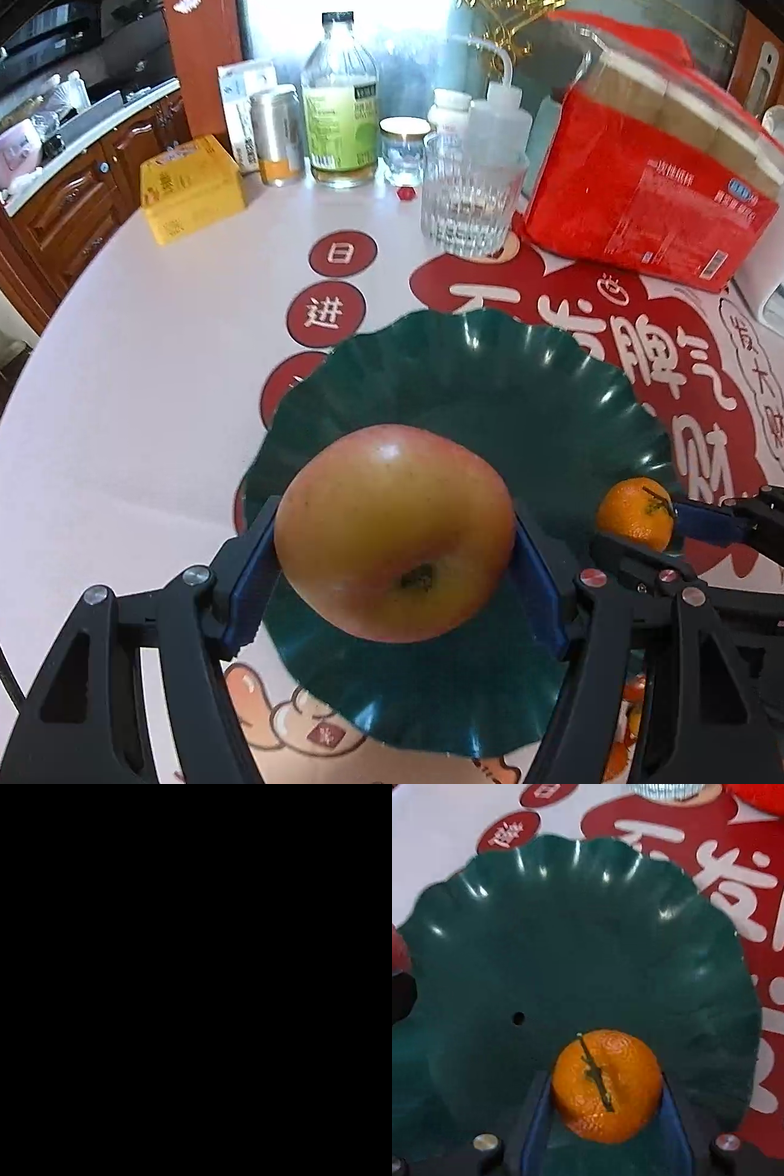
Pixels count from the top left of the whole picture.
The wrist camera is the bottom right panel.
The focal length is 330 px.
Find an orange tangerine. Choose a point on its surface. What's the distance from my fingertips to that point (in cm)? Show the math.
Where the fingertips would meet: pixel (608, 1084), depth: about 12.9 cm
Orange tangerine: pixel (607, 1084), depth: about 10.1 cm
Forward = object depth - fingertip depth = 10.1 - 12.9 = -2.8 cm
Right of the fingertips: about 0.0 cm
Down from the fingertips: about -0.8 cm
Straight-line distance = sqrt(forward^2 + right^2 + down^2) = sqrt((-2.8)^2 + 0.0^2 + (-0.8)^2) = 2.9 cm
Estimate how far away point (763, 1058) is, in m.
0.159
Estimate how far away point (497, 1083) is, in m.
0.168
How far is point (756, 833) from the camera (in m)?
0.214
